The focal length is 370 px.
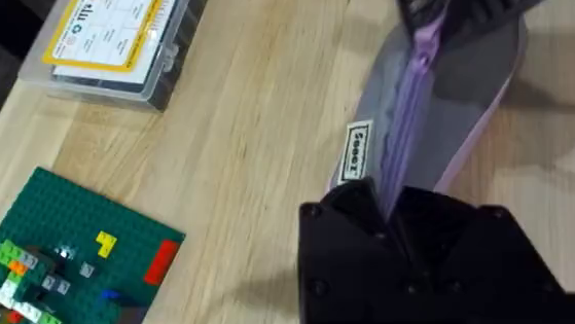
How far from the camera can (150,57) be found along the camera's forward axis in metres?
0.31

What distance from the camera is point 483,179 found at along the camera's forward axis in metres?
0.26

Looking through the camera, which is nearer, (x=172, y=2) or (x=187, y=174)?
(x=187, y=174)

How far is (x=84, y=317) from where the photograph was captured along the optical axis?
277 millimetres

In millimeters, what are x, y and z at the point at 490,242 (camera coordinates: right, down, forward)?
(80, 32, 146)

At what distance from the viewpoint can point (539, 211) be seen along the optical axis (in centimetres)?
24.3

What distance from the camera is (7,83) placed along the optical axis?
165.5 cm

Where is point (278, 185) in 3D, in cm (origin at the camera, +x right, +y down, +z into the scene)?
(-0.7, 1.8, 28.7)

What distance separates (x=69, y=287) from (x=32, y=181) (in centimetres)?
11.4

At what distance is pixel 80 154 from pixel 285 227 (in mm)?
202

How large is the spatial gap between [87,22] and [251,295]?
0.920ft

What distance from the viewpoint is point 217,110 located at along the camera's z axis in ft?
1.06

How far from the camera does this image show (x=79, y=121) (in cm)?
35.1

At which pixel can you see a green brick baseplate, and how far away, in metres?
[59, 272], 0.295 metres

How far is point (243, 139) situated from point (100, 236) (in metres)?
0.14

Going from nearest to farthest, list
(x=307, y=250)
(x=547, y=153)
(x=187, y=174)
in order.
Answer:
(x=307, y=250) < (x=547, y=153) < (x=187, y=174)

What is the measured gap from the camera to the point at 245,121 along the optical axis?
0.31m

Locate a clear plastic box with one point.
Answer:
(120, 30)
